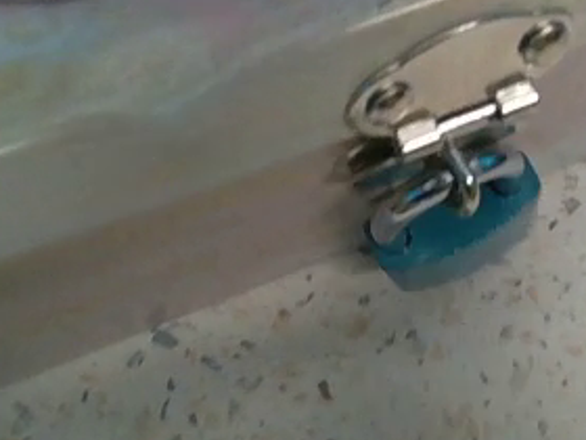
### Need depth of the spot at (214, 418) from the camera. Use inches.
5.6 in.

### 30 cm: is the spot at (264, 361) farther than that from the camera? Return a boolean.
False

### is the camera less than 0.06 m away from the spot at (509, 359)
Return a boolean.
False

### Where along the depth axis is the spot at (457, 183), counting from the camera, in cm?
9.2 cm.

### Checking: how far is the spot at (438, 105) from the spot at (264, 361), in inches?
3.0 in.

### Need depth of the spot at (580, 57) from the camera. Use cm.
8.9 cm.

